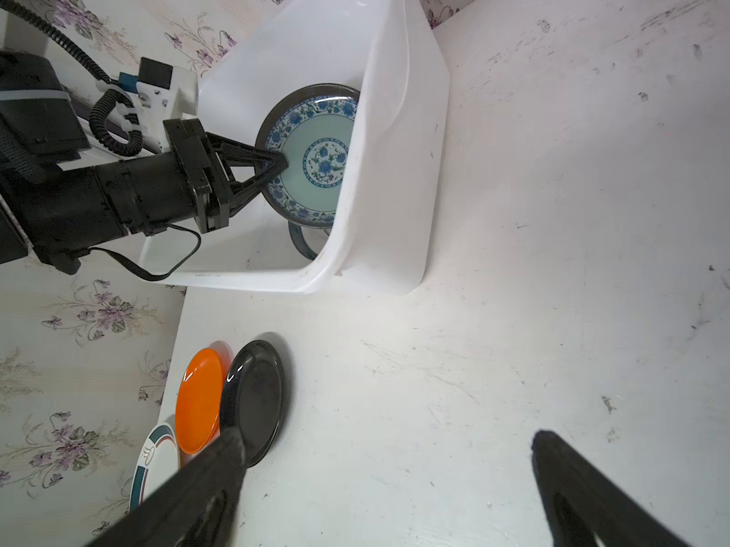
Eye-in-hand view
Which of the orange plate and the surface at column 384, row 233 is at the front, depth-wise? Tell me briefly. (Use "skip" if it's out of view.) The surface at column 384, row 233 is closer.
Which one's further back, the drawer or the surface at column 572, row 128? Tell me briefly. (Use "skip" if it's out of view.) skip
